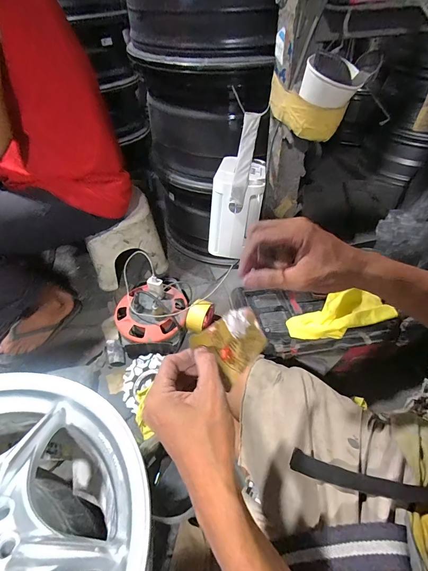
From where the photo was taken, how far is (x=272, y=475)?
0.42 metres

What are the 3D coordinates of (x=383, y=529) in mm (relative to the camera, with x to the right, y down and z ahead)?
(171, 246, 302)

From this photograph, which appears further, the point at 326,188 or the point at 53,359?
the point at 326,188

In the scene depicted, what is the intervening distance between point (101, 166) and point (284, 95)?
19.87 inches

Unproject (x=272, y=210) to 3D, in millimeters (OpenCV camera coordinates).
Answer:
(121, -157, 625)

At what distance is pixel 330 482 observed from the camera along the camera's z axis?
361 millimetres

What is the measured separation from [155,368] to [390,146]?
112.6cm

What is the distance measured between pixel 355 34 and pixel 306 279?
38.6 cm

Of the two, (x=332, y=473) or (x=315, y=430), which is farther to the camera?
(x=315, y=430)

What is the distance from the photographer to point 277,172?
22.32 inches

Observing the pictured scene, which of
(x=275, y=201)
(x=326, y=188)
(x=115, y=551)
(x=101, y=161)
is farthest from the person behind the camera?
(x=326, y=188)

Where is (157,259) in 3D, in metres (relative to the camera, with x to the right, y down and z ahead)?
(-0.190, -0.087, 0.999)

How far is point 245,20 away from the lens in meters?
0.55

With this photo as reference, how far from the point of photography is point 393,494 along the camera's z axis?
320 mm

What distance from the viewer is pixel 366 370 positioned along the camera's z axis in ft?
2.65

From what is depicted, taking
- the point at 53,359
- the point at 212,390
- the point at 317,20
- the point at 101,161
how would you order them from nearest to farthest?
the point at 212,390 < the point at 317,20 < the point at 101,161 < the point at 53,359

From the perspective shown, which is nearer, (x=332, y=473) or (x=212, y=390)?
(x=212, y=390)

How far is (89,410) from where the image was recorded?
445mm

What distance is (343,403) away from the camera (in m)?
0.48

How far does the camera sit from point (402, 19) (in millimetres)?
421

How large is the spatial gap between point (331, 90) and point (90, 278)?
92.1 centimetres

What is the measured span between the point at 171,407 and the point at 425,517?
0.946 feet

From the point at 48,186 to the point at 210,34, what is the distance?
0.45 meters
